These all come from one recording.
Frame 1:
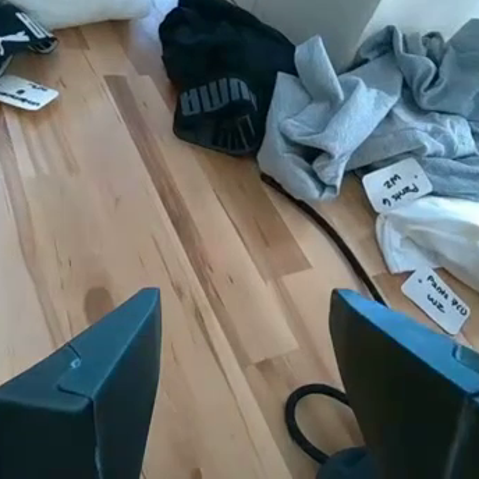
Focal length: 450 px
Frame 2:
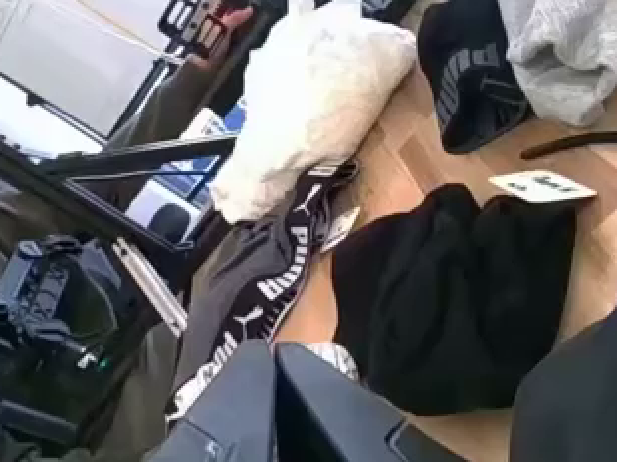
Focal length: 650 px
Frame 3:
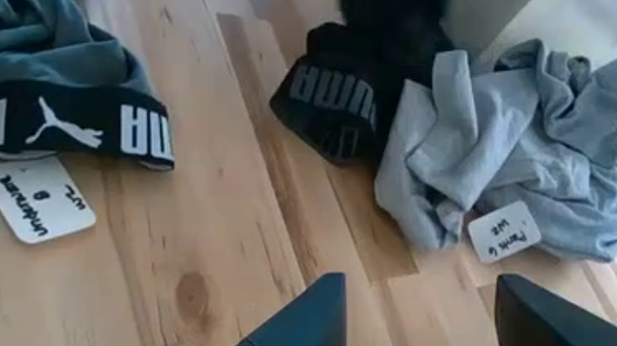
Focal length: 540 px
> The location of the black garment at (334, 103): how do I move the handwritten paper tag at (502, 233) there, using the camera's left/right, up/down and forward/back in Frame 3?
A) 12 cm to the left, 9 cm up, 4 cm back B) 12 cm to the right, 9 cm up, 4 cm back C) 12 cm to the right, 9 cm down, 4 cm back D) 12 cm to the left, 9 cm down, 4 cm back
A
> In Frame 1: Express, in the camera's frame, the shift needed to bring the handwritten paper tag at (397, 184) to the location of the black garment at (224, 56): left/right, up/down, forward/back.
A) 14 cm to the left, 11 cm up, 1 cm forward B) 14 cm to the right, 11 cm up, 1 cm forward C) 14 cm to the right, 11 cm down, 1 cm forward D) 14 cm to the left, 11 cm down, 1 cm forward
A
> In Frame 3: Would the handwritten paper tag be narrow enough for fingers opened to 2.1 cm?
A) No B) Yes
A
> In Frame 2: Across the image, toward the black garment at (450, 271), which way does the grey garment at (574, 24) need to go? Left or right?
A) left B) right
A
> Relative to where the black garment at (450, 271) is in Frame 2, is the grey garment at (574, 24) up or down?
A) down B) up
B
